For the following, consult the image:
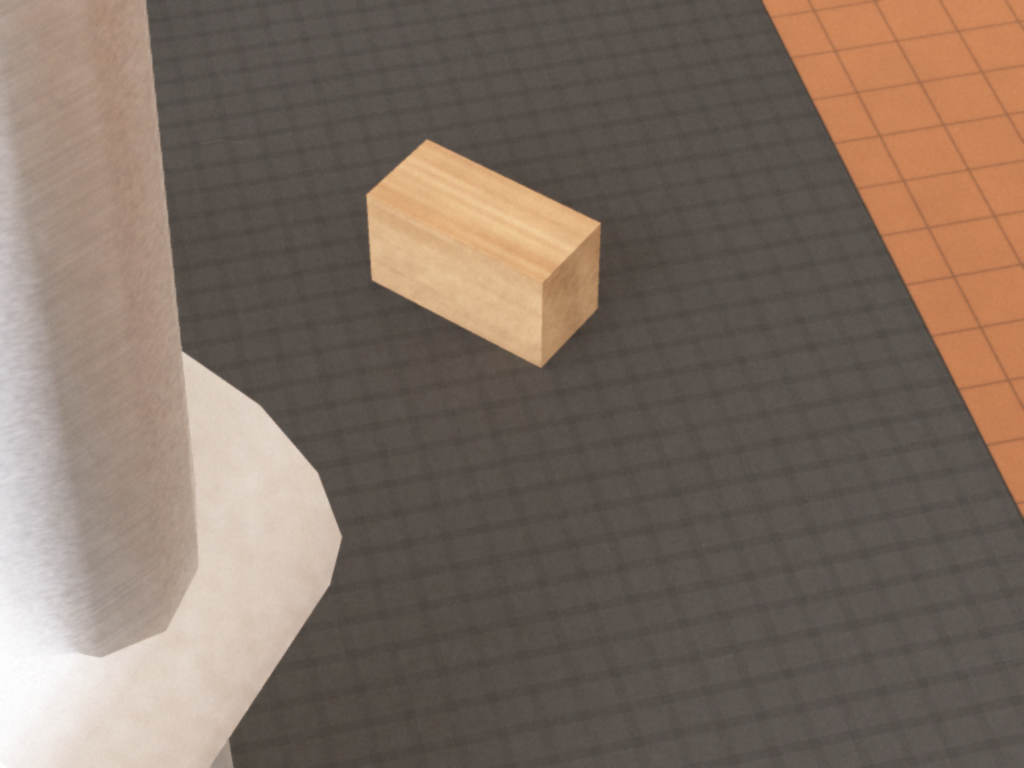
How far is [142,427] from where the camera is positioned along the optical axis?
33.8 centimetres

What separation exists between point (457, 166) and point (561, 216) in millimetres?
36

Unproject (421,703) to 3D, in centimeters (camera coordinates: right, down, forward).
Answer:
(-2.3, 8.0, 57.4)

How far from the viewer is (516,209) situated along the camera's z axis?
0.645 metres

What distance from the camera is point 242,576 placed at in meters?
0.390

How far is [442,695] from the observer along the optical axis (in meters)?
0.575

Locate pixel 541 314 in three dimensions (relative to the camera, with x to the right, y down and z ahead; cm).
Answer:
(0.8, -1.9, 63.5)

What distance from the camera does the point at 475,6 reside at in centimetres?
76.0

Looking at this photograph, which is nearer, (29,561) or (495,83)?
(29,561)

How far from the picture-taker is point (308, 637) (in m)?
0.587

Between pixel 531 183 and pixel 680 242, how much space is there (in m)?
0.052

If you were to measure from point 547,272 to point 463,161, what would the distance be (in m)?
0.051

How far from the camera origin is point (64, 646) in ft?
1.185

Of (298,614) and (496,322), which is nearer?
(298,614)

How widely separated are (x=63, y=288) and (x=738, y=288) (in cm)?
38.8

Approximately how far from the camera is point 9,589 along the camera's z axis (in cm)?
34.6

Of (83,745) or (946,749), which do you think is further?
(946,749)
